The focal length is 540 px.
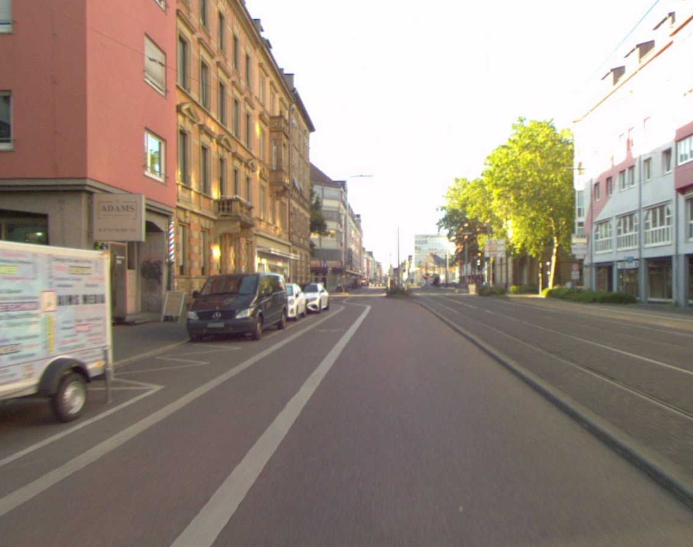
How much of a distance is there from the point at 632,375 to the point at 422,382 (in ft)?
13.7

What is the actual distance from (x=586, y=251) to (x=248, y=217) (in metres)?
31.2

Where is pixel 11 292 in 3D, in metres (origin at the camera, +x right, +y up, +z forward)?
(-3.46, -0.20, 5.95)

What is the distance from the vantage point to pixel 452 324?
76.1 ft

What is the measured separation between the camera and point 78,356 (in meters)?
7.03

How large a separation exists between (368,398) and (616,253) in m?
37.3

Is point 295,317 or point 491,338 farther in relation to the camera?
point 295,317

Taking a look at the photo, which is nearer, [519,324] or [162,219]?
[162,219]

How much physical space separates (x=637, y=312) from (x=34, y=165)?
3438cm

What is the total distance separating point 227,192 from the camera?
27445mm

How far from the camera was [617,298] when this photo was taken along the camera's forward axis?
38.9 metres

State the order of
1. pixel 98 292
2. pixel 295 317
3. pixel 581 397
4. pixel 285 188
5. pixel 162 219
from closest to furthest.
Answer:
pixel 98 292, pixel 581 397, pixel 162 219, pixel 295 317, pixel 285 188

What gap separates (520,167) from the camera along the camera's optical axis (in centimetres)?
5169

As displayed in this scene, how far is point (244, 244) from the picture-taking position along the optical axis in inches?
1195

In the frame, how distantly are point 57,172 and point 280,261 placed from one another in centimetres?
2548

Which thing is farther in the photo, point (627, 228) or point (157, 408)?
point (627, 228)

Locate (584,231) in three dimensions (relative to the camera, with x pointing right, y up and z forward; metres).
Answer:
(21.33, 3.72, 47.31)

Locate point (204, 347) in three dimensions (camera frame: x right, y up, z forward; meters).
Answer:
(-3.71, -1.97, 14.74)

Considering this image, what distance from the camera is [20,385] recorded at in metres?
6.01

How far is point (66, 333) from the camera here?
22.3ft

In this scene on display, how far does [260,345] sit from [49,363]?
812cm

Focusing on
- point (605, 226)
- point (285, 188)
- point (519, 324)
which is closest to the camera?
point (519, 324)

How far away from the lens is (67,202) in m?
15.5
